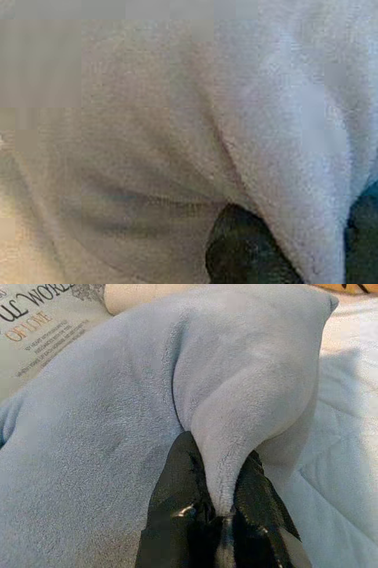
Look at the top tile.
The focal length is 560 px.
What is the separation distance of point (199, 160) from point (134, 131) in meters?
0.021

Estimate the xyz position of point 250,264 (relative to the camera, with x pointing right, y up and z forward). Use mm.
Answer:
(8, -15, 69)

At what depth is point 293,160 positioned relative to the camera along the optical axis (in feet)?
0.244

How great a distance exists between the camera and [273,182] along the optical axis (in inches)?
2.91

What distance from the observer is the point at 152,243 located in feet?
0.426

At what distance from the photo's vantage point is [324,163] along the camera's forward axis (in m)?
0.076

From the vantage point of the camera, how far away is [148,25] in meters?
0.115

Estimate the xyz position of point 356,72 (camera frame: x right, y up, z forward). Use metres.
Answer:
(0.027, 0.011, 0.089)

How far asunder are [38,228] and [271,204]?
26.3 centimetres

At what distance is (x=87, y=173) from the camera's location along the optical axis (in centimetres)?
13.5

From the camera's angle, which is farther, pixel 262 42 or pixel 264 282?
pixel 262 42

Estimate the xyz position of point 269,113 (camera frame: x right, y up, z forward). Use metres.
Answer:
(0.012, 0.004, 0.079)

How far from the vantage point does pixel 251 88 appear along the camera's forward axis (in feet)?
0.271

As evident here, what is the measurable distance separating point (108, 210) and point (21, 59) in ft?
0.345

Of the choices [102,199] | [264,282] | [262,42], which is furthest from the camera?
[102,199]

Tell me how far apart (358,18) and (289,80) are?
0.025m

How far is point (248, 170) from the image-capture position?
7.7 cm

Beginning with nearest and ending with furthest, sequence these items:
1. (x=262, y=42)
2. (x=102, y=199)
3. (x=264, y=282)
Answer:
(x=264, y=282)
(x=262, y=42)
(x=102, y=199)

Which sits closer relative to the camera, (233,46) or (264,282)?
(264,282)

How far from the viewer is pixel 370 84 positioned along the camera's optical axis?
0.288 ft

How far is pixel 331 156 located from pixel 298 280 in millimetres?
19

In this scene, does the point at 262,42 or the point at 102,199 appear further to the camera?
the point at 102,199
